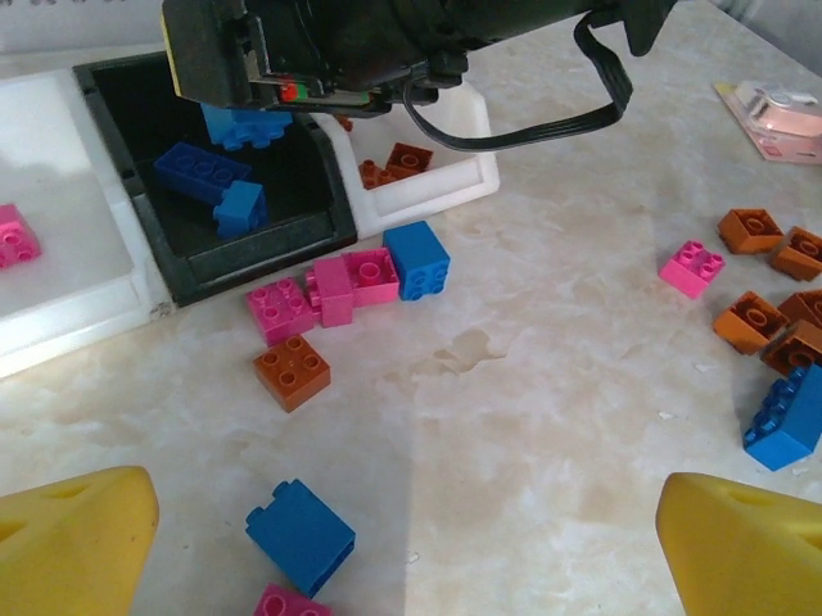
### To find the pink lego at x=691, y=268 in a copy of this photo rotated 180 degrees, should you look on the right or left?
left

### Taking horizontal pixel position as a number rising toward the right, does the pink lego at x=691, y=268 score lower than the brown lego at x=292, y=371?
no

### A scanner reads this picture one horizontal line at a time, beginning with the top line. Which of the blue lego at x=298, y=531 or the brown lego at x=292, y=371 does it reach first?
the brown lego

### Which of the brown lego at x=292, y=371 or the blue lego at x=298, y=531 leaves more empty space between itself and the bottom of the image?
the brown lego

